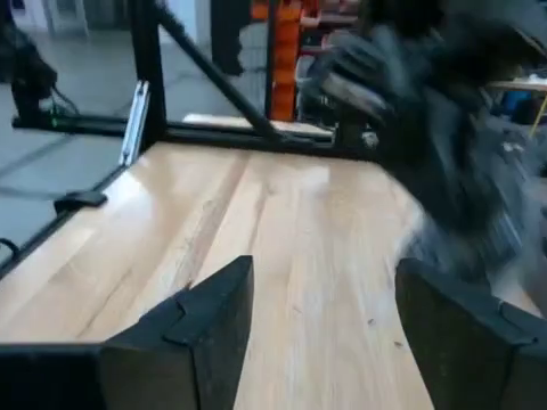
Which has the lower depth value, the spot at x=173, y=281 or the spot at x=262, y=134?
the spot at x=173, y=281

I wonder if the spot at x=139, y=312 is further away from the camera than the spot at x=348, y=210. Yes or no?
no

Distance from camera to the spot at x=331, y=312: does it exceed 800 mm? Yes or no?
no

